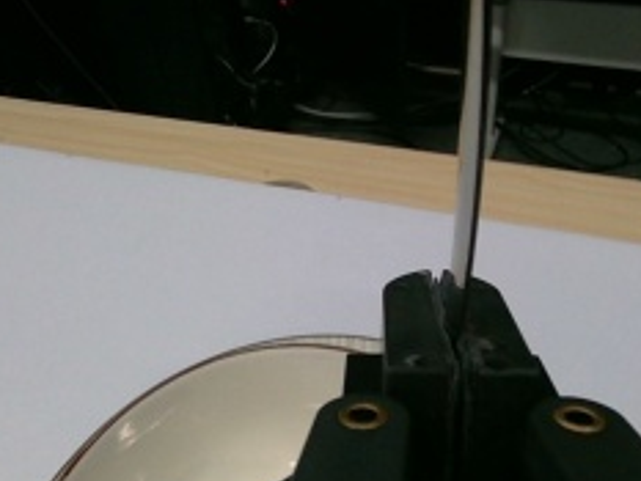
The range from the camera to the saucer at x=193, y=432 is 0.178 metres.
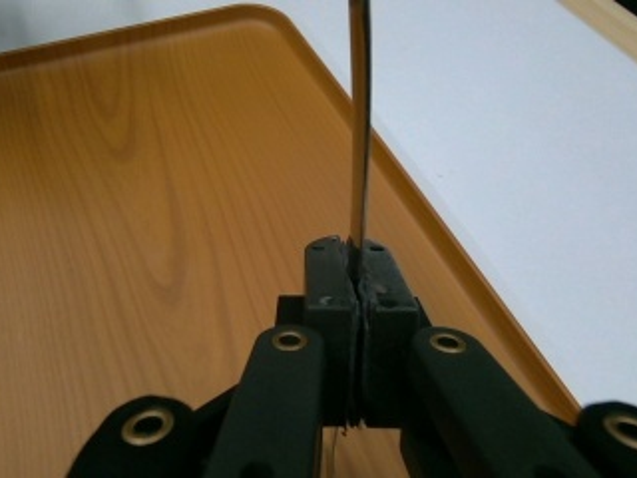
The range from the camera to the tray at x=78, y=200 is 0.238 metres.
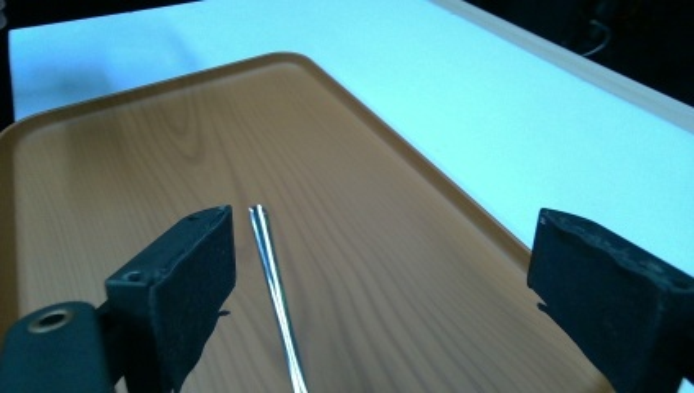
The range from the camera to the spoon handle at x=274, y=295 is 0.202 metres.
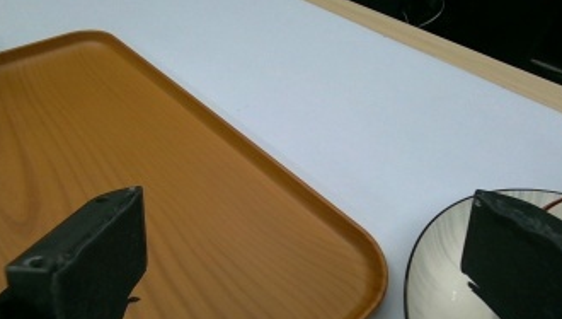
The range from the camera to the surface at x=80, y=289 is 0.061 metres.
